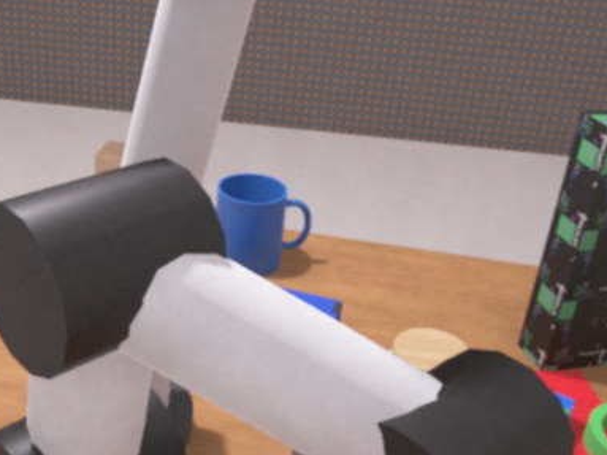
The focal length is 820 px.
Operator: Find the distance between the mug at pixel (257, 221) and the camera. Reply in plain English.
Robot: In camera coordinates, the mug at pixel (257, 221) has a depth of 103.3 cm.
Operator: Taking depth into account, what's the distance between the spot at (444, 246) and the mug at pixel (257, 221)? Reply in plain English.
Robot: The mug at pixel (257, 221) lies at a distance from the spot at (444, 246) of about 162.2 cm.
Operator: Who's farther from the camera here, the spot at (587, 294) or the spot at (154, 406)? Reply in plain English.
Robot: Of the pair the spot at (587, 294) and the spot at (154, 406), the one farther out is the spot at (587, 294).
